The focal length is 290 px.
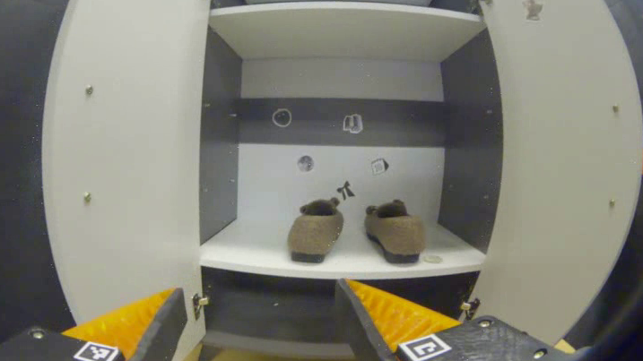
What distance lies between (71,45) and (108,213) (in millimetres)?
170

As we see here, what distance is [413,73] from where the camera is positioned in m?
0.661

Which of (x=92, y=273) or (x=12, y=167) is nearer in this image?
(x=92, y=273)

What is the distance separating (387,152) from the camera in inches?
27.15

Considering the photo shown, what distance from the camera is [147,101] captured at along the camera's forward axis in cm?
25.0

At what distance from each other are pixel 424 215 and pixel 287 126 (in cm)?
43.4

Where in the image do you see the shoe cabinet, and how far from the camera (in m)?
(344,30), 0.484 m

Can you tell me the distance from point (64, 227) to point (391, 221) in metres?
0.409

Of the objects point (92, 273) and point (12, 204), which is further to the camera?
point (12, 204)

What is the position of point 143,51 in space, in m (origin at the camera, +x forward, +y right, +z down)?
(0.227, -0.180, -0.152)

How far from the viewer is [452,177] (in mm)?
615

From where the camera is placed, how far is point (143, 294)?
0.257 m

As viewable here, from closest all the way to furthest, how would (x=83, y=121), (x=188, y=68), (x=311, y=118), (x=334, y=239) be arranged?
(x=83, y=121)
(x=188, y=68)
(x=334, y=239)
(x=311, y=118)

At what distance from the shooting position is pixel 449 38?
482 millimetres

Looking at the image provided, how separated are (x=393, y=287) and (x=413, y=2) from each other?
78.3 cm

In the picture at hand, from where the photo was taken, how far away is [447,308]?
0.513m

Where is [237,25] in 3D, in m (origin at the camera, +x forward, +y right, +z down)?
(0.448, -0.145, -0.331)

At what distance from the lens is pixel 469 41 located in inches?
18.68
